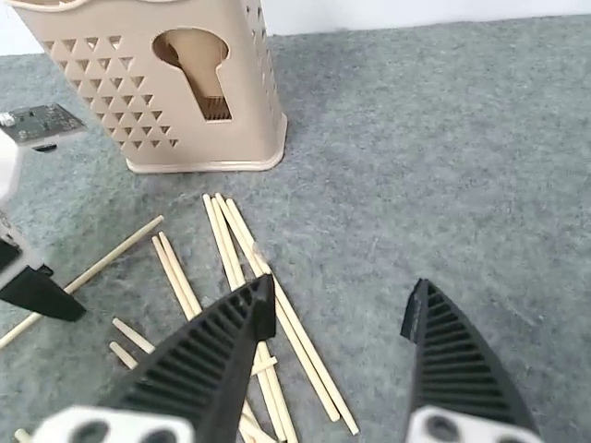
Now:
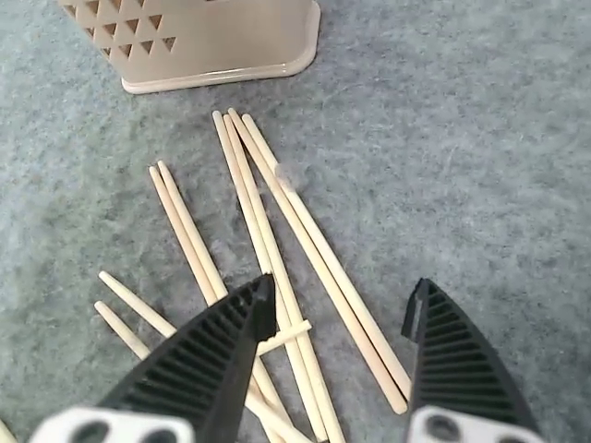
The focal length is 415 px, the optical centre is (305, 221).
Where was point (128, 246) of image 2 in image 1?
[136, 300]
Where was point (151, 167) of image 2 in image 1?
[154, 236]
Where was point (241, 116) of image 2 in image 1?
[225, 200]
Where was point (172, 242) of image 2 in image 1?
[171, 297]
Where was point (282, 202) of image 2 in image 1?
[256, 270]
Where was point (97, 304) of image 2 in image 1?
[111, 344]
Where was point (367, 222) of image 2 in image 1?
[318, 288]
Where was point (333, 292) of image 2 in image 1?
[292, 337]
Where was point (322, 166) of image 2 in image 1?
[286, 244]
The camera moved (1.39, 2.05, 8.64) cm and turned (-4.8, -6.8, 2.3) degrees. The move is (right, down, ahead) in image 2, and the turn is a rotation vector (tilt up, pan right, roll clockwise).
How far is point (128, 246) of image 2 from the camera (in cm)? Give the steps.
In image 1: (136, 300)
Lens distortion: small
Without the rotation = (136, 300) rotated by (4.8, 6.8, -2.3) degrees = (195, 267)
Parallax in x = 195 - 128 = 67 px
Pixels from centre = 195 - 305 = -110 px
Depth = (focal length · move right - pixels from centre · move ahead) / parallax = (415 · 1.39 - (-110) · 8.64) / 67 = (576.85 - (-950.4)) / 67 = 1527.25 / 67 = 22.8 cm
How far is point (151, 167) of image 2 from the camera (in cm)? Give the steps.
In image 1: (154, 236)
Lens distortion: small
Without the rotation = (154, 236) rotated by (4.8, 6.8, -2.3) degrees = (208, 206)
Parallax in x = 208 - 151 = 57 px
Pixels from centre = 208 - 305 = -97 px
Depth = (focal length · move right - pixels from centre · move ahead) / parallax = (415 · 1.39 - (-97) · 8.64) / 57 = (576.85 - (-838.08)) / 57 = 1414.93 / 57 = 24.8 cm
